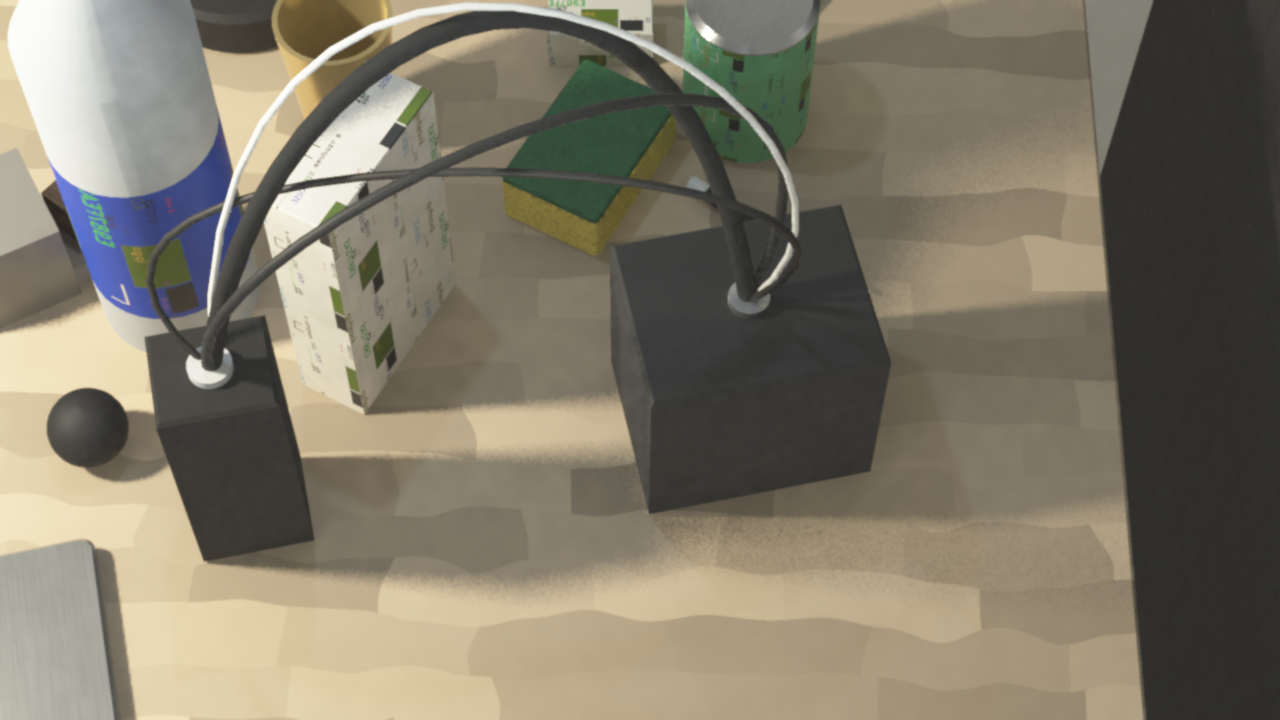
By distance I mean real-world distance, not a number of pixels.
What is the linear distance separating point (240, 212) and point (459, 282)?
136 mm

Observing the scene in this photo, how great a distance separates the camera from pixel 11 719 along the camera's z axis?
3.835 feet

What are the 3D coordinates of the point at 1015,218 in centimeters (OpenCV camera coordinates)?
(21.5, -8.1, 134.0)

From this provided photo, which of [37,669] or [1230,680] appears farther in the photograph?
[1230,680]

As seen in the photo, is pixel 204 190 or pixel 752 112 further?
pixel 204 190

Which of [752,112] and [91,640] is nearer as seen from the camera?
[752,112]

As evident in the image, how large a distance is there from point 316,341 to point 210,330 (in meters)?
0.17

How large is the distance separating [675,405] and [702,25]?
0.24m

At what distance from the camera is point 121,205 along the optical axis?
3.815ft

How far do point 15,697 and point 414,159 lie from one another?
0.34 m

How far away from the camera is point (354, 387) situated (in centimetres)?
124.9

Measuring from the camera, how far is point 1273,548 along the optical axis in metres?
1.41

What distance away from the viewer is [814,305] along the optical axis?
116.9cm

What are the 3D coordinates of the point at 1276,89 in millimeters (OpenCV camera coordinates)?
(390, -166, 1433)

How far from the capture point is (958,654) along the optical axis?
120.2cm

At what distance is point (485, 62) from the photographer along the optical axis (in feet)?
4.58

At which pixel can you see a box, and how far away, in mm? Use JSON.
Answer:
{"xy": [372, 256], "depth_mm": 1183}

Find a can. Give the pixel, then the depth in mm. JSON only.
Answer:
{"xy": [752, 69], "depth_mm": 1277}

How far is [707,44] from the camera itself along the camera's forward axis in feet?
4.18
